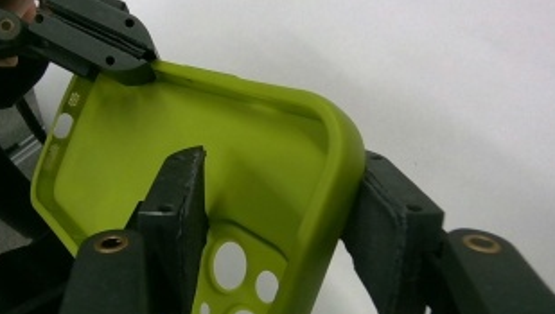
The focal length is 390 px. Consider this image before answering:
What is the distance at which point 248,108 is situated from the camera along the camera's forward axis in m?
0.11

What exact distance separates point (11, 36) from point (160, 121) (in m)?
0.05

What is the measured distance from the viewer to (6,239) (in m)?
1.10

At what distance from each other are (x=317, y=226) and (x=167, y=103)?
78mm

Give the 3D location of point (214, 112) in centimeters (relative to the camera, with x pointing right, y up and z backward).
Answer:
(-1.9, 1.4, -11.8)

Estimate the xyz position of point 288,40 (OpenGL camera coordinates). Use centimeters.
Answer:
(0.7, 8.6, -28.9)

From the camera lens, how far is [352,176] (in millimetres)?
81

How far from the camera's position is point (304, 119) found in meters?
0.10

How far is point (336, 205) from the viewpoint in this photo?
3.22 inches

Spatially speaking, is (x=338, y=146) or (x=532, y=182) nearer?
(x=338, y=146)

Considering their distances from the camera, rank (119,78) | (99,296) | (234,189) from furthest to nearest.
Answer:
(119,78), (234,189), (99,296)

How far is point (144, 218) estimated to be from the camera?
0.06 meters

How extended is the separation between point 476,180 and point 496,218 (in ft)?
0.07

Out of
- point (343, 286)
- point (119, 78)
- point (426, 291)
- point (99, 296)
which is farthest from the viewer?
point (343, 286)

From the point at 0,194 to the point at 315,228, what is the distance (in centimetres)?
53.0

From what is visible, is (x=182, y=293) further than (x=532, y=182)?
No

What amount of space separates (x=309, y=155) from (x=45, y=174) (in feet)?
0.46

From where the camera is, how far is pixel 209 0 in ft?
1.13

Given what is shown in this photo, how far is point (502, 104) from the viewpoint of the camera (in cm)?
21.7

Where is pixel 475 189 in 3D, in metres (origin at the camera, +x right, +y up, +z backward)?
(0.095, -0.016, -0.198)

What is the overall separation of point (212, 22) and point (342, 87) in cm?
13.9

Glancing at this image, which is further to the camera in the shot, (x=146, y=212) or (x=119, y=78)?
(x=119, y=78)

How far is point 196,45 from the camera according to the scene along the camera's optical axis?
1.040 ft
